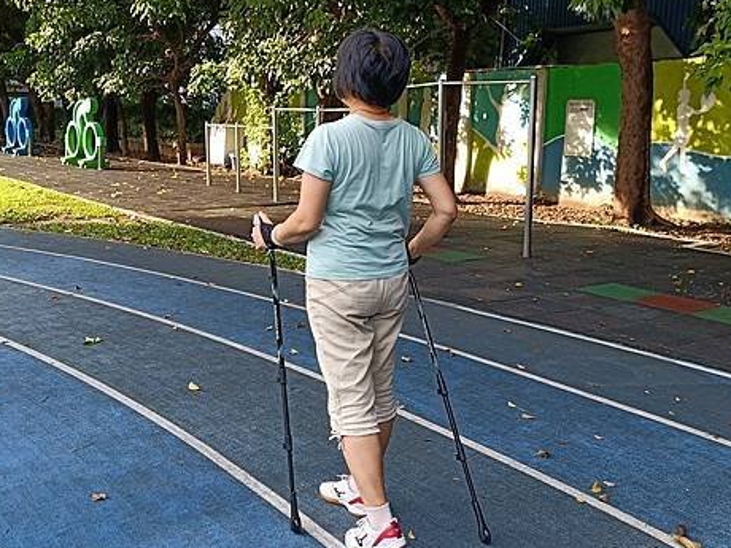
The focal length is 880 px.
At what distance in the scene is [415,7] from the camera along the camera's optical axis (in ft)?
39.3

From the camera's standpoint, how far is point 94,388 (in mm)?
4448

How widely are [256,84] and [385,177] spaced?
557 inches

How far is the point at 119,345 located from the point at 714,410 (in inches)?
131

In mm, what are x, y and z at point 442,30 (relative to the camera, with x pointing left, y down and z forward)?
(-1194, -3767, 13558)

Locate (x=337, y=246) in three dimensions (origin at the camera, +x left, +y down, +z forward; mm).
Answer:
(86, -83, 2699)

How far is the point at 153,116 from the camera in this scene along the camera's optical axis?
23.9 m

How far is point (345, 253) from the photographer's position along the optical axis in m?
2.69

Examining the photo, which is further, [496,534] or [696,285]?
[696,285]

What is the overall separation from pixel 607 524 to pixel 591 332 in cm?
292

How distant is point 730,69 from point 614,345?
2717 millimetres

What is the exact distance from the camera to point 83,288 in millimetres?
6897

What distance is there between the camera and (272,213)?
12390 mm

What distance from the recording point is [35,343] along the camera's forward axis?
206 inches

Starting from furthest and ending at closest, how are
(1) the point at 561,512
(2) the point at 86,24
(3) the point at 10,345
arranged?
(2) the point at 86,24
(3) the point at 10,345
(1) the point at 561,512

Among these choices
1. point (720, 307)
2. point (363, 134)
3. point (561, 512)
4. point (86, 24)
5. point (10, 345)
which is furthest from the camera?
point (86, 24)

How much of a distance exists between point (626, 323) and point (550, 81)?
8.54 metres

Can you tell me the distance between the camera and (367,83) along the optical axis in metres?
2.62

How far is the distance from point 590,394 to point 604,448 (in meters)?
0.75

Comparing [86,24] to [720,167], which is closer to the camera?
[720,167]

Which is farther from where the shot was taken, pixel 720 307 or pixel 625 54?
pixel 625 54

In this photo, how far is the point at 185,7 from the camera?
1449 cm

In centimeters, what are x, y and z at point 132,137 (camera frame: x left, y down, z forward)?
(819, -481, 3075)
